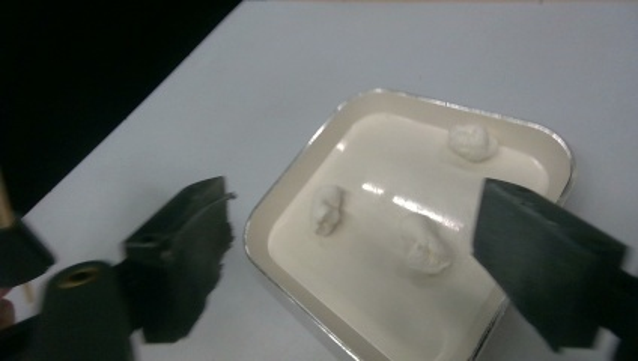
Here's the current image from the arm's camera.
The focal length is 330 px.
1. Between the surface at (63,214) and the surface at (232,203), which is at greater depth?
The surface at (63,214).
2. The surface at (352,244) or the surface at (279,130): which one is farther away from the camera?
The surface at (279,130).
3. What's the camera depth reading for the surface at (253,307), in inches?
8.0 inches.
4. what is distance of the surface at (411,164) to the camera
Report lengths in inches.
8.3 inches.
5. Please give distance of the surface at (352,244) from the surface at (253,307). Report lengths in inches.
2.9 inches.
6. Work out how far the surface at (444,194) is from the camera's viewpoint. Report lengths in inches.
7.5 inches.
